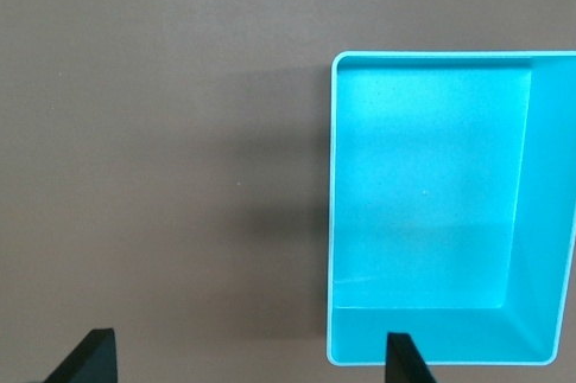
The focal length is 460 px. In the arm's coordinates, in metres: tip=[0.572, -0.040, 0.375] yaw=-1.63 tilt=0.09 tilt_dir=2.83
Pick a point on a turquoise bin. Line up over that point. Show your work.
Turquoise bin: pixel (461, 148)
Spot straight below the gripper: (280, 162)
Gap right in the image ≈ 0.207 m
Gap up in the image ≈ 0.015 m
Image right, in the arm's axes = (cos(yaw), sin(yaw)) = (cos(-1.63), sin(-1.63)) = (-0.059, -0.998)
Image up, in the arm's axes = (-sin(yaw), cos(yaw)) = (0.998, -0.059)
Move = gap right * image right + gap up * image up = 0.207 * (-0.059, -0.998) + 0.015 * (0.998, -0.059) = (0.003, -0.207) m
Target = tip + move = (0.572, -0.040) + (0.003, -0.207) = (0.575, -0.247) m
Distance to move = sqrt(0.003^2 + (-0.207)^2) = 0.207 m
Lined up already (within 0.02 m)? 0.207 >= 0.02, so no
